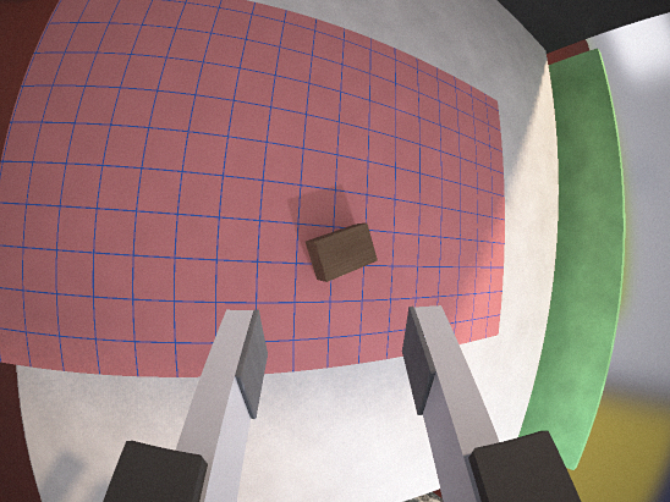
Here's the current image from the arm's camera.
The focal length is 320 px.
estimated 3D distance, the spot at (202, 345) to the block at (341, 252):
5.4 inches
far object the spot at (369, 411) vs the block at (341, 252):
the spot at (369, 411)
distance from camera to the spot at (219, 43):
9.0 inches
the spot at (70, 314) depth from viewpoint:
7.2 inches
